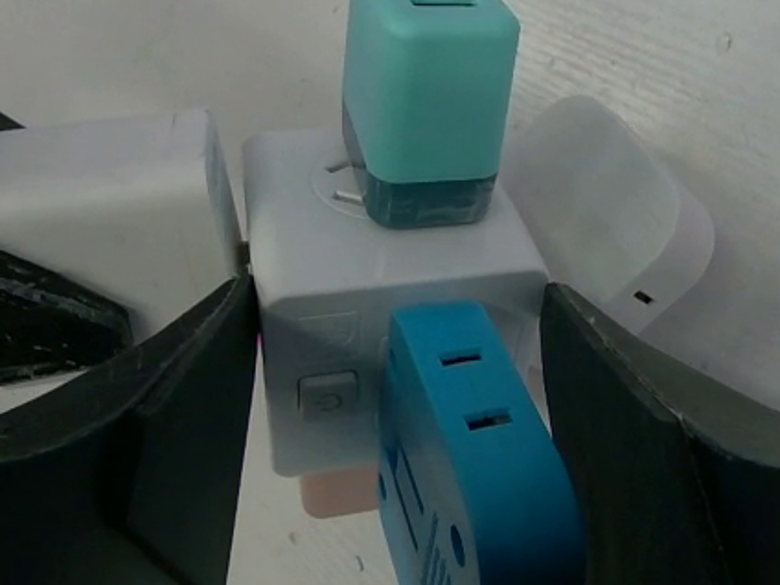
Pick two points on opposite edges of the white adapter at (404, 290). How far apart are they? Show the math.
True size ≈ 5.3 cm
Endpoints: (261, 306), (547, 276)
Size in the image = sqrt((547 - 261)^2 + (306 - 276)^2) = 288 px
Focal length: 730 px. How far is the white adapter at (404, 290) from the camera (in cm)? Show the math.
Distance from the camera = focal length * true size / size in the image = 730 * 5.3 / 288 = 13.4 cm
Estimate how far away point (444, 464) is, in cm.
10.8
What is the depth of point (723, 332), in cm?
19.5
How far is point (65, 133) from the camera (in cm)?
14.6
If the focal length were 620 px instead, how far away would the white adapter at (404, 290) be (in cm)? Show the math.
Distance from the camera = focal length * true size / size in the image = 620 * 5.3 / 288 = 11.4 cm
